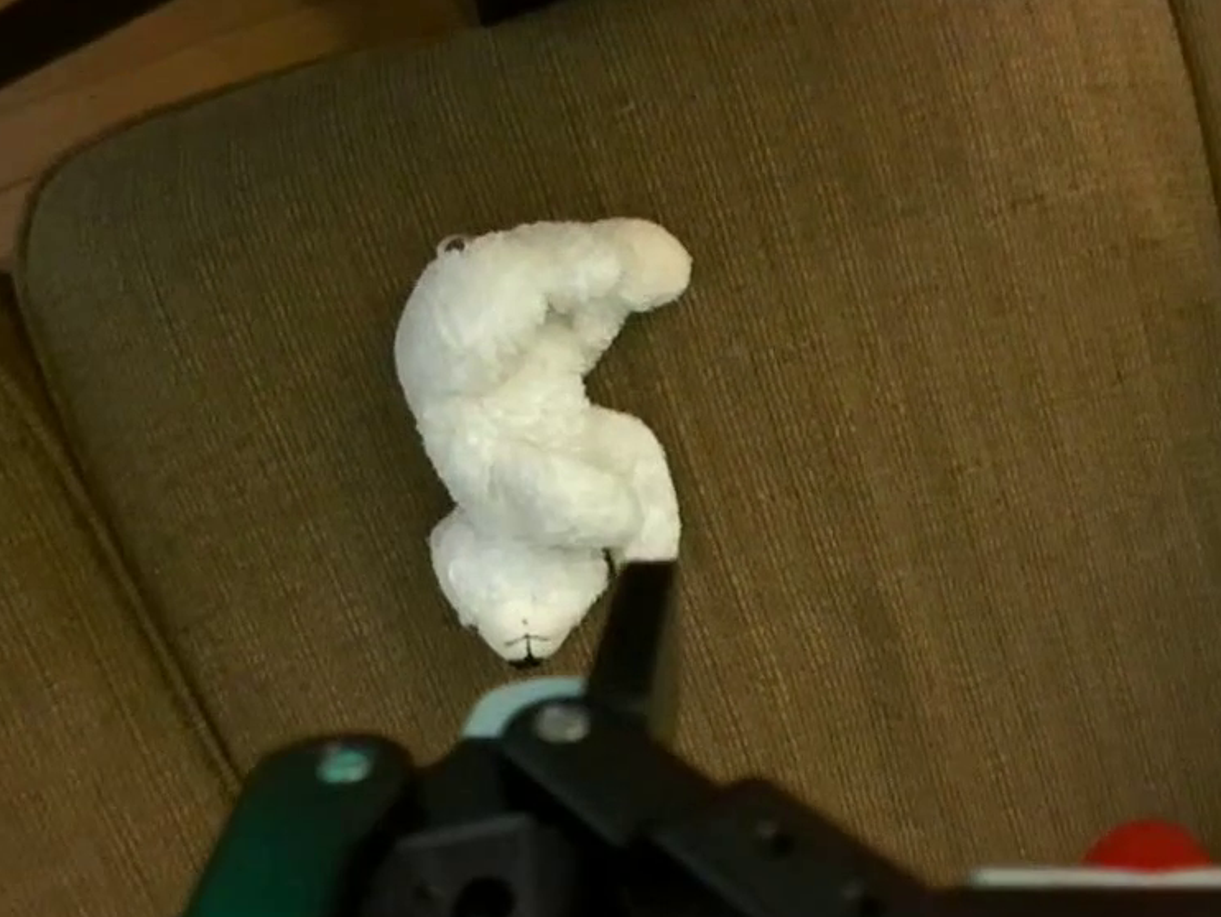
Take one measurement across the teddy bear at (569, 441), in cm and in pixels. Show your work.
Real size ~ 10.5 cm
Opposite edges: (419, 435), (661, 445)
Apparent size = sqrt((661 - 419)**2 + (445 - 435)**2) = 242 px
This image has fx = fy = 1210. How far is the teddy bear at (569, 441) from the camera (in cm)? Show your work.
Distance = focal length * real size / apparent size = 1210 * 10.5 / 242 = 52.5 cm
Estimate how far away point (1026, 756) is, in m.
0.595
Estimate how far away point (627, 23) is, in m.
0.526
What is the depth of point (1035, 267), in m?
0.568
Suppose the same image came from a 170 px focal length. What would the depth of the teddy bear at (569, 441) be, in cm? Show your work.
Distance = focal length * real size / apparent size = 170 * 10.5 / 242 = 7.4 cm
